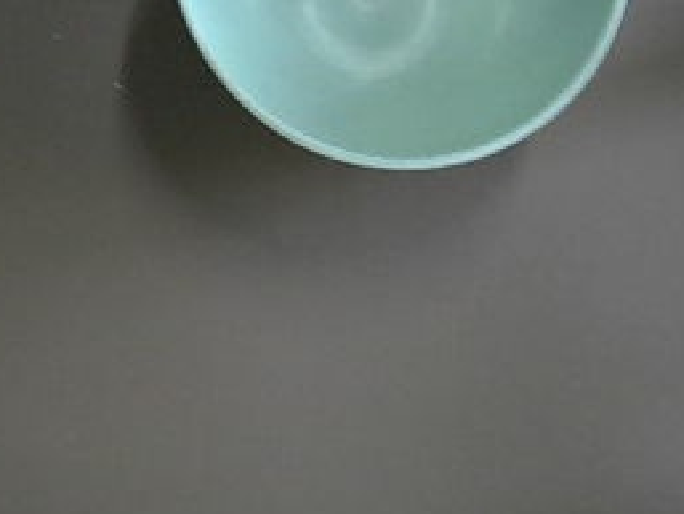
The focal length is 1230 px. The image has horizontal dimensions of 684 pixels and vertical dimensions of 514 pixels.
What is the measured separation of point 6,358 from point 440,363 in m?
0.141

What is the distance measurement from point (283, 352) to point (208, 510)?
0.056 m

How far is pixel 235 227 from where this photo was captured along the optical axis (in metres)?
0.402

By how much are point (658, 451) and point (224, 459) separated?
0.476ft

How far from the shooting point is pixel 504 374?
410 mm

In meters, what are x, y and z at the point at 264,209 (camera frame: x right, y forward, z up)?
(-0.025, 0.404, 0.016)

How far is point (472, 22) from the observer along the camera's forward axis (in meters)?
0.407

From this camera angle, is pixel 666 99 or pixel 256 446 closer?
pixel 256 446

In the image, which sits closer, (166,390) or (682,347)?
(166,390)

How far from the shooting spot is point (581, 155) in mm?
422

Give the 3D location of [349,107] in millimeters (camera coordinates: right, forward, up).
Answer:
(2, 396, 47)

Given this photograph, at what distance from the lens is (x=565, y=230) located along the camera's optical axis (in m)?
0.418

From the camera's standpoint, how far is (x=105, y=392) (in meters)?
0.390

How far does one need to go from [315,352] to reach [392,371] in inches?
1.03

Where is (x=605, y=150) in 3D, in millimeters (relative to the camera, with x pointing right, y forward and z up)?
(88, 423, 35)

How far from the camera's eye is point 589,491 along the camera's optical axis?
0.410m

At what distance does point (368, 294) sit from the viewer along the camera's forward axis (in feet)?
1.333

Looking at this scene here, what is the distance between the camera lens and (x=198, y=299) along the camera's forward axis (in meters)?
0.398

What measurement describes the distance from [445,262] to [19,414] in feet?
0.484

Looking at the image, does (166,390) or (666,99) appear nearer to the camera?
(166,390)

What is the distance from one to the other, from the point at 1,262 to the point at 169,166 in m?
0.062
